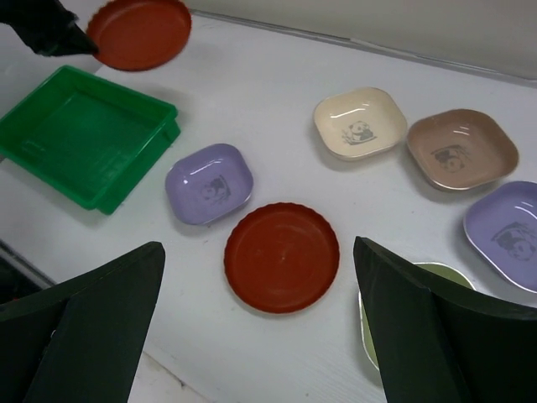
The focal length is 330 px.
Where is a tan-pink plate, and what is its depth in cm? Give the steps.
Pixel: (461, 149)
Edges: (418, 163), (504, 133)
Span in the image = sqrt((504 - 418)^2 + (163 - 133)^2) = 91 px
Actual span ≈ 14.1 cm
Depth = focal length * actual span / span in the image = 330 * 14.1 / 91 = 51.1 cm
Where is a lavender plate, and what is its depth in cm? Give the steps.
Pixel: (210, 184)
Edges: (170, 203), (246, 165)
Span in the image = sqrt((246 - 170)^2 + (203 - 165)^2) = 85 px
Actual span ≈ 14.5 cm
Depth = focal length * actual span / span in the image = 330 * 14.5 / 85 = 56.3 cm
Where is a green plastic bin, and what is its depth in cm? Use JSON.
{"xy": [86, 133], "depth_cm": 71.3}
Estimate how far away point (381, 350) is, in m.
0.12
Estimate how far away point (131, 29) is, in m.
0.55
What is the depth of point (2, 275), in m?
0.55
